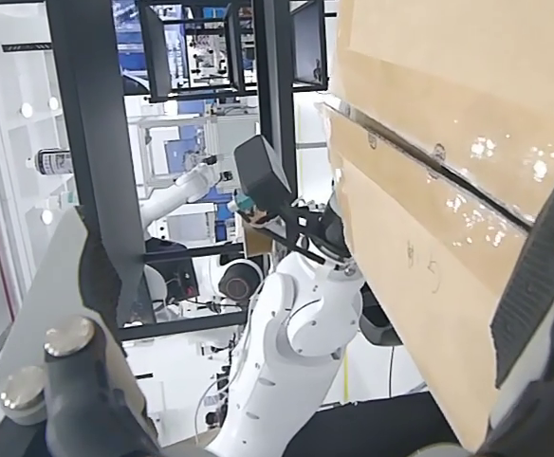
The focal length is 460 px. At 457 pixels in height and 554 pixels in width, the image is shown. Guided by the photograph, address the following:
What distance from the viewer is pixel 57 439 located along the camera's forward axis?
75 millimetres

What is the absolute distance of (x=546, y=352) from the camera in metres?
0.07

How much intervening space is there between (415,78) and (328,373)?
15.68 inches

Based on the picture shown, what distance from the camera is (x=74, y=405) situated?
7.7 cm

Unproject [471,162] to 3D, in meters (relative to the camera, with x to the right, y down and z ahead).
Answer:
(0.064, -0.019, 0.149)

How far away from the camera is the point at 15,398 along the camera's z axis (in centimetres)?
8.4

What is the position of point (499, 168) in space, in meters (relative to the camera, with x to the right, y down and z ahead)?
(0.066, -0.016, 0.135)

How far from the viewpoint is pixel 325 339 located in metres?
0.48

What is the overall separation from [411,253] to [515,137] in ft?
0.31

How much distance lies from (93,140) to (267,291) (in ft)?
1.44

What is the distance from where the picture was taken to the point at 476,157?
0.15 meters

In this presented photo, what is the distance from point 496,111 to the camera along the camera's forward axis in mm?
133

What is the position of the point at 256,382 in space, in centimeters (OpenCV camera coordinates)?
(-2.5, 16.7, 52.6)

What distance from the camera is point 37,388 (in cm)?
8.4

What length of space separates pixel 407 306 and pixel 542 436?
0.536 feet

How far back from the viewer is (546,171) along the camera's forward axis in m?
0.11
